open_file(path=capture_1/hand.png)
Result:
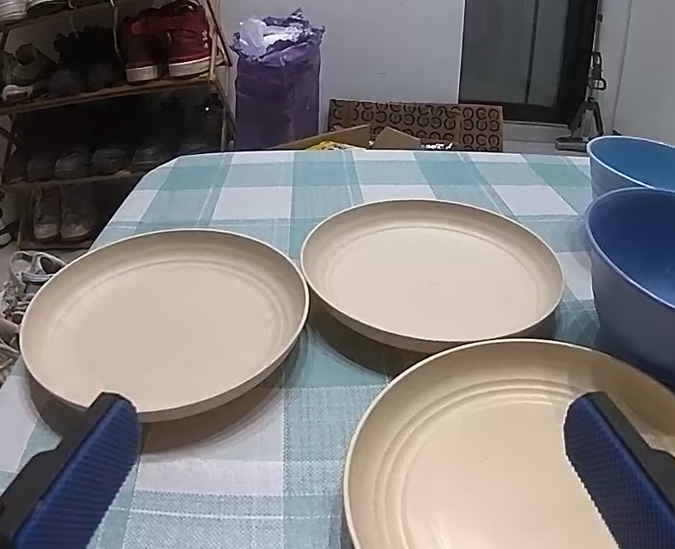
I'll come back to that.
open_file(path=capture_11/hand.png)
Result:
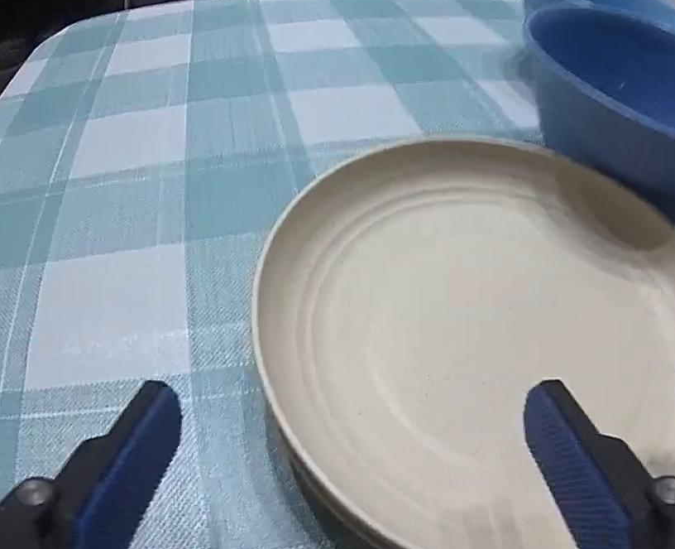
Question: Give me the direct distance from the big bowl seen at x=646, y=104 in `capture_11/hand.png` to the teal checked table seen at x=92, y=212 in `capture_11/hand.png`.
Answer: 366 millimetres.

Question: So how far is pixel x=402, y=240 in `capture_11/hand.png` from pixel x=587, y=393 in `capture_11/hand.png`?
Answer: 106 millimetres.

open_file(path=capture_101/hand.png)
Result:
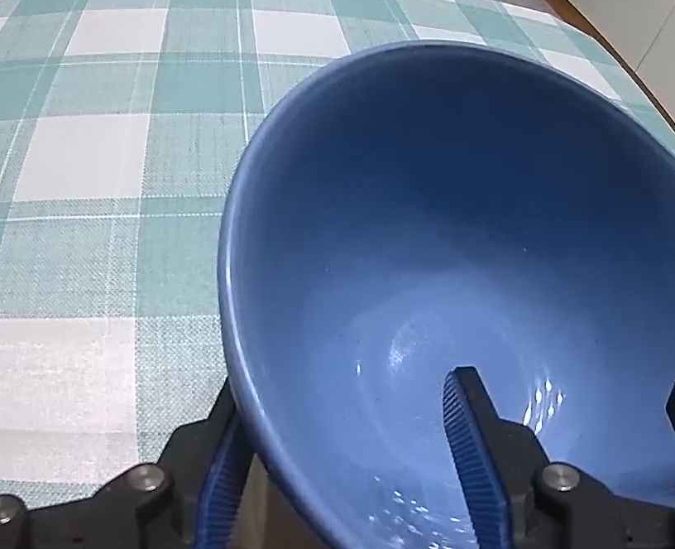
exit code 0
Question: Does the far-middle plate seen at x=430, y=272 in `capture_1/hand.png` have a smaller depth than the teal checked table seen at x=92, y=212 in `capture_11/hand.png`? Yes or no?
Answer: No.

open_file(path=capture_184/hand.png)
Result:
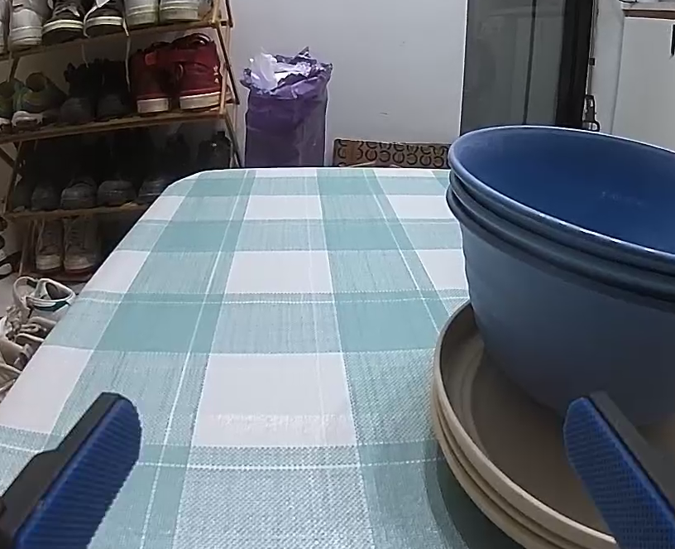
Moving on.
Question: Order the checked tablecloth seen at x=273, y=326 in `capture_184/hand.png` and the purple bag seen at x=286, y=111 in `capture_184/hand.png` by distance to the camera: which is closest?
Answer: The checked tablecloth.

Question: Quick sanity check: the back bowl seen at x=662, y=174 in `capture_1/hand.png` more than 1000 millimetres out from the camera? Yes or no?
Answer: No.

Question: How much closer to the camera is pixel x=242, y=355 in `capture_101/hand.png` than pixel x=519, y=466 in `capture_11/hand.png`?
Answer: 74 millimetres.

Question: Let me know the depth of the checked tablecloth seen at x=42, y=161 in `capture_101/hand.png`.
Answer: 256 millimetres.

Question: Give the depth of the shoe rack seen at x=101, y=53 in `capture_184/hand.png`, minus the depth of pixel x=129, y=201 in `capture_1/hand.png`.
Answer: 628 millimetres.

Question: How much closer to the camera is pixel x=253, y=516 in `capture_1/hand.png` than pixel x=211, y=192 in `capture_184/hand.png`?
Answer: 334 millimetres.

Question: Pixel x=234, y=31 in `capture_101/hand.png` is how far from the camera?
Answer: 368 millimetres.

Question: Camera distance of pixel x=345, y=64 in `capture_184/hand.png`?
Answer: 1301 millimetres.

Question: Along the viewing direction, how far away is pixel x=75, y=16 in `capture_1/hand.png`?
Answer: 1066 millimetres.

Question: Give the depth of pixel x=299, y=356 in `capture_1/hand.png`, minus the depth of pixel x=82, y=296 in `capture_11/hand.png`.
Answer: 99 millimetres.

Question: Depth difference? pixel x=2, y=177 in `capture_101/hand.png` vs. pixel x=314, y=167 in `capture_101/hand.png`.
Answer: 105 millimetres.

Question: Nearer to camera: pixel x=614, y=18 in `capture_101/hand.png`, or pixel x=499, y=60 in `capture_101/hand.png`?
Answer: Pixel x=499, y=60 in `capture_101/hand.png`.

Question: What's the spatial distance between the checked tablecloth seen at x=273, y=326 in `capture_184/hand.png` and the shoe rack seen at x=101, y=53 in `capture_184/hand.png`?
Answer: 1174 millimetres.

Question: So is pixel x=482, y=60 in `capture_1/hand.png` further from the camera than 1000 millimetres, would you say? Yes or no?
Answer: Yes.

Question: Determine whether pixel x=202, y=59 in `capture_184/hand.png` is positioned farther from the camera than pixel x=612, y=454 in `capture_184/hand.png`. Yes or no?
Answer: Yes.

